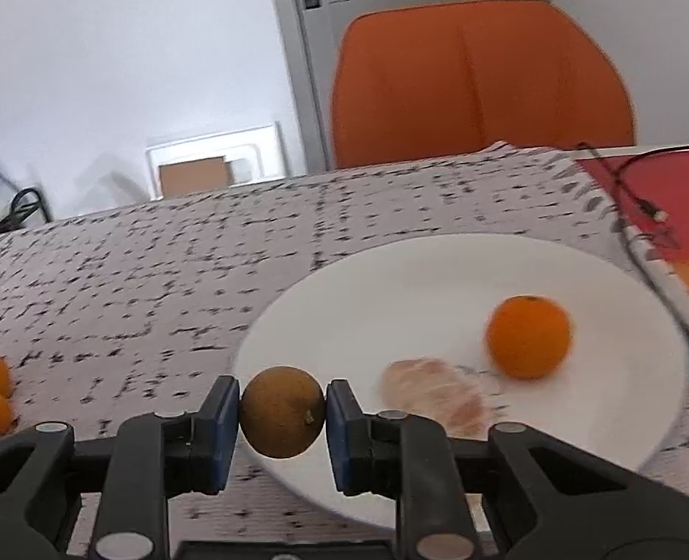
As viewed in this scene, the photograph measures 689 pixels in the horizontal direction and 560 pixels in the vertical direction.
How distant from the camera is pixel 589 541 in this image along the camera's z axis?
0.057 metres

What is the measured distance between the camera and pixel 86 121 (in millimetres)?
1706

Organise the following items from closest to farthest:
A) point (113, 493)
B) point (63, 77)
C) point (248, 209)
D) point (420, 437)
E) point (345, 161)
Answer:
point (113, 493) < point (420, 437) < point (248, 209) < point (345, 161) < point (63, 77)

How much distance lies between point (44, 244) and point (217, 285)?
28.2 centimetres

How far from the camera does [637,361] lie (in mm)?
221

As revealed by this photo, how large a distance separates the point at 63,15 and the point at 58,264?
1521mm

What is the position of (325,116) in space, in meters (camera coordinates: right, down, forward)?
(-0.056, -0.529, 1.713)

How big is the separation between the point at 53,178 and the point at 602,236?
1.944 meters

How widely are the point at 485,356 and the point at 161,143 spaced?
171.2cm

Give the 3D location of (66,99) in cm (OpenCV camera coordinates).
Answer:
(-96.6, -63.6, 166.5)

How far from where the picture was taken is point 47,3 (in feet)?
4.890

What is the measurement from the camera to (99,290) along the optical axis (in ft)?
1.317

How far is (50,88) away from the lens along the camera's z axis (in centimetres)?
164.0

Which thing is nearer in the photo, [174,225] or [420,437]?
[420,437]

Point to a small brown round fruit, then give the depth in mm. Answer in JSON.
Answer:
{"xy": [282, 412], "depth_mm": 122}

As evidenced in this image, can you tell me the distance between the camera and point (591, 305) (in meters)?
0.263

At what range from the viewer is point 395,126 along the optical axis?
74.4cm

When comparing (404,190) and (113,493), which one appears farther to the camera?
(404,190)

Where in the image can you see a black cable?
(645, 209)

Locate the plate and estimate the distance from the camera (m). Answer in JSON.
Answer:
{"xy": [418, 290], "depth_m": 0.310}
